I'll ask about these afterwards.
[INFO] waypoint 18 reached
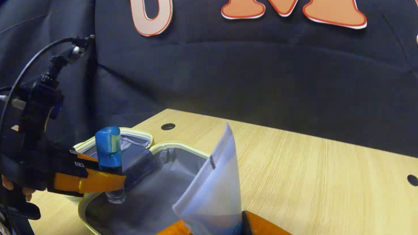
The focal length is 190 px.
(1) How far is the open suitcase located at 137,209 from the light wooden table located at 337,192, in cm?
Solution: around 44.5 cm
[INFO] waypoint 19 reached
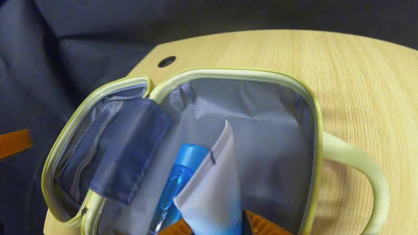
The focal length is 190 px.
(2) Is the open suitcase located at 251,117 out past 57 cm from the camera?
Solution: no
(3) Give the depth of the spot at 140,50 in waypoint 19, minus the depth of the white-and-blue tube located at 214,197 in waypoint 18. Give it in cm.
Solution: 51.3 cm
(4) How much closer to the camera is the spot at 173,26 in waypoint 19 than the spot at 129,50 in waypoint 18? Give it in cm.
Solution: 25.5 cm
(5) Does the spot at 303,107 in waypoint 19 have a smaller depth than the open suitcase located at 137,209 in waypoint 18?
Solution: yes
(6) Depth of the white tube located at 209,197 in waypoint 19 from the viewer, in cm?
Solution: around 8.4 cm
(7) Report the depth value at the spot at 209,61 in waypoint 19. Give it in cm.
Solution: around 39.5 cm
